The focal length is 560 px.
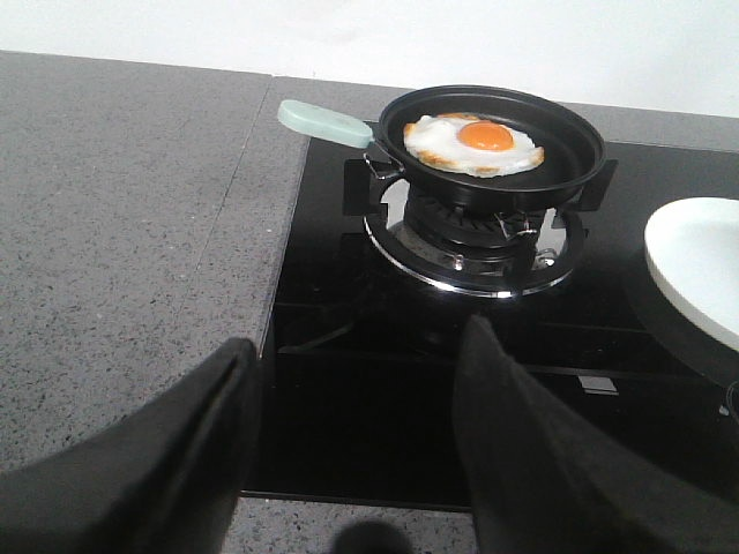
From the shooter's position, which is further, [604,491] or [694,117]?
[694,117]

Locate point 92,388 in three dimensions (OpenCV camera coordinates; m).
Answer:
(-0.159, 0.079, 0.327)

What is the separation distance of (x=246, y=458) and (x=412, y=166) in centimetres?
28.6

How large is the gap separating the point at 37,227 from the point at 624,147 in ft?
1.80

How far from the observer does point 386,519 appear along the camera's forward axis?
0.28 meters

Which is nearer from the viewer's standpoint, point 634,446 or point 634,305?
point 634,446

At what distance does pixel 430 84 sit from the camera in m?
0.68

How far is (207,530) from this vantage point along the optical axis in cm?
9.0

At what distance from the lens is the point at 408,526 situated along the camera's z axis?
281 mm

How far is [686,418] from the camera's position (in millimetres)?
337

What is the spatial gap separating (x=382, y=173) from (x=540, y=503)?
349 millimetres

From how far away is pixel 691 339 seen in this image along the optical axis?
387 millimetres

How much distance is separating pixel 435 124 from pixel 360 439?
0.25 m

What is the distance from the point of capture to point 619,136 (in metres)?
0.62

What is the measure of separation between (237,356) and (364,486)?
211 mm

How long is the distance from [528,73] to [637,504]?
25.98 inches

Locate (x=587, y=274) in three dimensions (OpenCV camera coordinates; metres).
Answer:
(0.165, 0.017, 0.432)

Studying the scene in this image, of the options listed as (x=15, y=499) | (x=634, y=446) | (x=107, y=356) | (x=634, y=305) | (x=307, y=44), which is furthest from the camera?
(x=307, y=44)

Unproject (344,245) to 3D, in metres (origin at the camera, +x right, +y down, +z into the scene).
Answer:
(-0.020, -0.005, 0.436)

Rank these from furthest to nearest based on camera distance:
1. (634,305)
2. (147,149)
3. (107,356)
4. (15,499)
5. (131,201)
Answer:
(147,149) > (131,201) > (634,305) > (107,356) > (15,499)

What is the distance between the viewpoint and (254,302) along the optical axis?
0.39 meters

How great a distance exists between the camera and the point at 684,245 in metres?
0.46

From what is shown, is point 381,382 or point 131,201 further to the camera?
point 131,201
